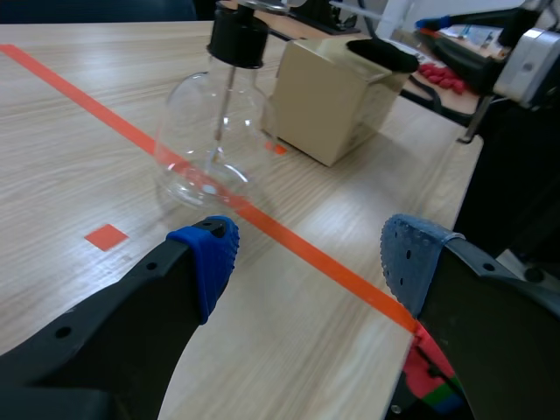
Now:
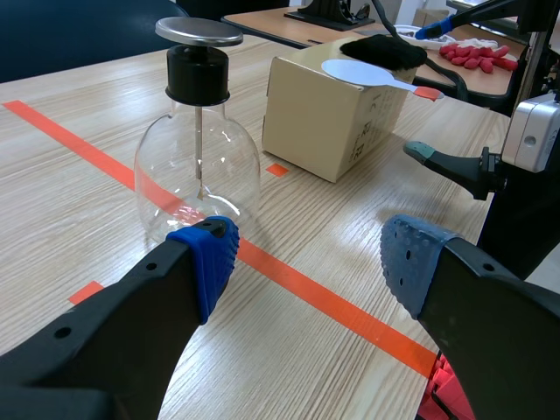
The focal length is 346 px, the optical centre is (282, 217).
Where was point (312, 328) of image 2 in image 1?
[315, 285]
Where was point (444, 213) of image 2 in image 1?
[423, 205]
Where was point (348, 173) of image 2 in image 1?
[341, 160]
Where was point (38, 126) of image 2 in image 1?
[37, 73]
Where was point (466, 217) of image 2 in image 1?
[442, 210]
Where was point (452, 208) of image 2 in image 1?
[429, 202]
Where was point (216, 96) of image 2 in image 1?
[254, 61]
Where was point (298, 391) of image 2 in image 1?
[305, 335]
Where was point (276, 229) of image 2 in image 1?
[279, 199]
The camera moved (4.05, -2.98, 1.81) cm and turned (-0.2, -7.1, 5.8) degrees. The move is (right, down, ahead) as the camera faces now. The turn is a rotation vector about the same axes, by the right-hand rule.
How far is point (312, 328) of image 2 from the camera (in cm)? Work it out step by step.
In image 1: (315, 285)
Lens distortion: small
Without the rotation = (315, 285) rotated by (0.2, 7.1, -5.8) degrees = (366, 279)
Disparity in x = 366 - 312 = 54 px
Pixels from centre = 366 - 282 = 84 px
Depth = (focal length * move right - pixels from centre * move ahead) / disparity = (346 * 4.05 - 84 * 1.81) / 54 = (1401.3 - 152.04) / 54 = 1249.26 / 54 = 23.1 cm
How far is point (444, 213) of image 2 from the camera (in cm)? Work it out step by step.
In image 1: (423, 205)
Lens distortion: small
Without the rotation = (423, 205) rotated by (0.2, 7.1, -5.8) degrees = (474, 186)
Disparity in x = 474 - 444 = 30 px
Pixels from centre = 474 - 282 = 192 px
Depth = (focal length * move right - pixels from centre * move ahead) / disparity = (346 * 4.05 - 192 * 1.81) / 30 = (1401.3 - 347.52) / 30 = 1053.78 / 30 = 35.1 cm
